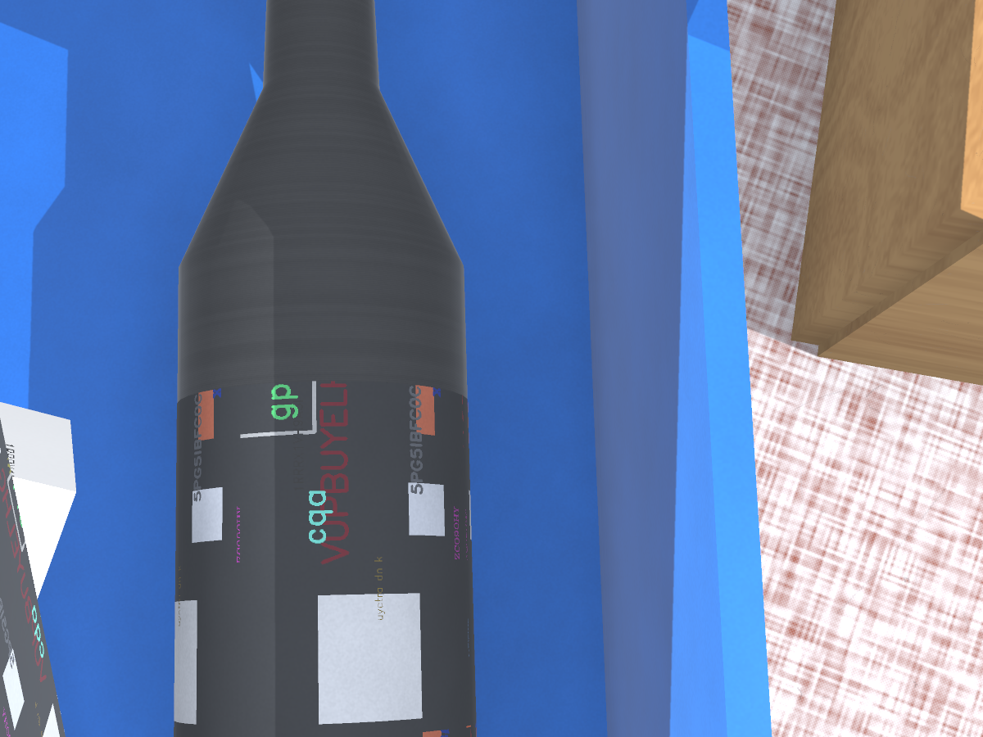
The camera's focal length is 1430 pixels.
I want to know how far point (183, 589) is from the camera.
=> 0.350 metres.
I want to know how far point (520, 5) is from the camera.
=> 0.441 metres.
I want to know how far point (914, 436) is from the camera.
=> 0.426 metres.
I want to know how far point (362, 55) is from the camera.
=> 0.384 metres.
